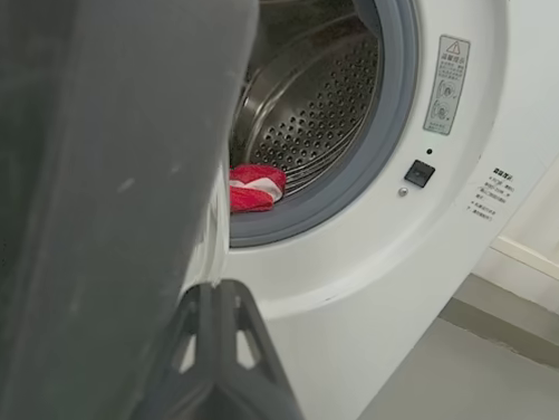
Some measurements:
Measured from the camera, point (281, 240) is 21.2 in away.
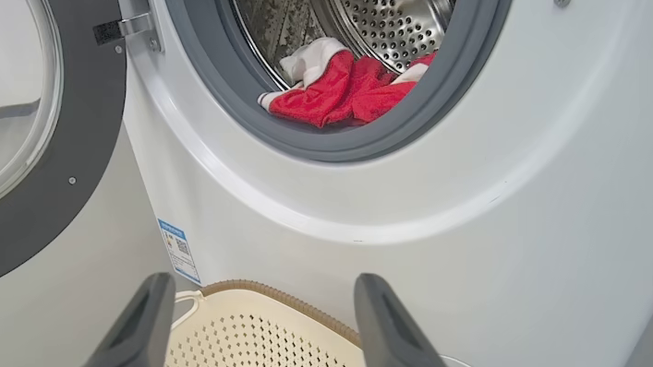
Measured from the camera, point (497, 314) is 14.9 in away.
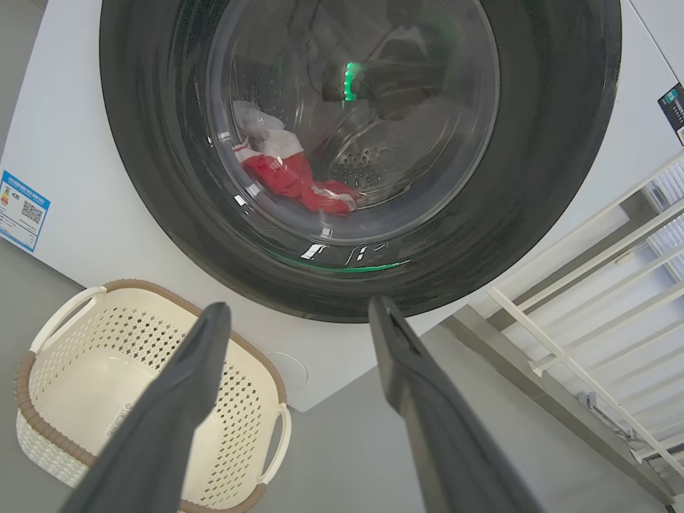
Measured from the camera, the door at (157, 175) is 14.4 in away.
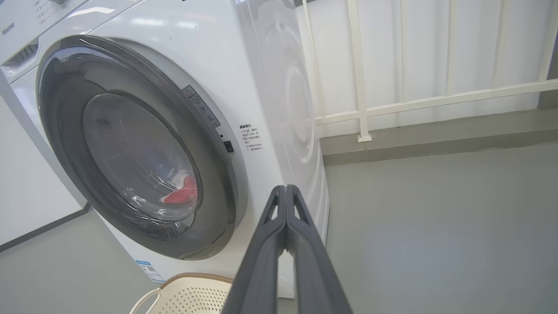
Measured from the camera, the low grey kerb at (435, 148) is 37.0 in away.
